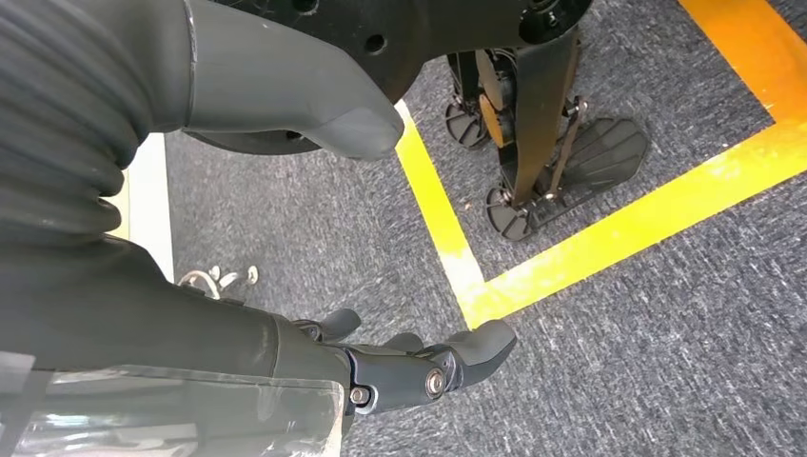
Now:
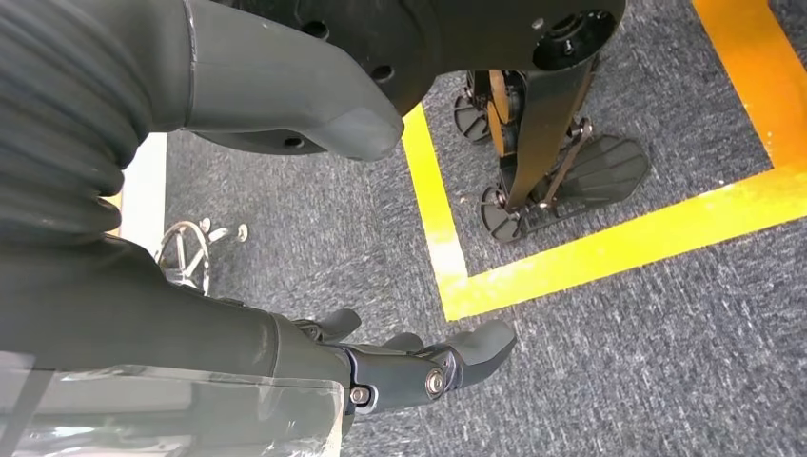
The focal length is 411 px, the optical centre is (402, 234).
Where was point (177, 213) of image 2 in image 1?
[186, 266]
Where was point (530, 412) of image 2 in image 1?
[571, 411]
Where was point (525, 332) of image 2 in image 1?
[552, 329]
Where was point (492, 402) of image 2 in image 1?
[530, 407]
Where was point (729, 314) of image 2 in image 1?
[760, 276]
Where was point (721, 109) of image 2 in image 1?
[711, 75]
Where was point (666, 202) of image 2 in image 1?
[673, 174]
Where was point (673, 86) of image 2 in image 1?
[658, 61]
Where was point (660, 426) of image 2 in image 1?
[711, 404]
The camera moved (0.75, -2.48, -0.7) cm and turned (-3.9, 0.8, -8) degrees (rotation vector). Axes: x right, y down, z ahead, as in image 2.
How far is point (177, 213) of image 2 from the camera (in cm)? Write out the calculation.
Match in image 1: (186, 266)
Lens distortion: small
Without the rotation = (186, 266) rotated by (3.9, -0.8, 8) degrees = (178, 207)
Disparity in y = 207 - 213 = -6 px, too small to triangulate
Depth by eye ≈ 171.9 cm
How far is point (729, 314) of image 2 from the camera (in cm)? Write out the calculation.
Match in image 1: (760, 276)
Lens distortion: small
Without the rotation = (760, 276) rotated by (3.9, -0.8, 8) degrees = (740, 296)
Disparity in y = 296 - 314 = -18 px
Pixels from centre = 296 - 234 = 62 px
Depth = (focal length · move down - pixels from centre · move ahead) / disparity = (411 · (-2.48) - 62 · (-0.7)) / (-18) = (-1019.28 - (-43.4)) / (-18) = -975.88 / (-18) = 54.2 cm
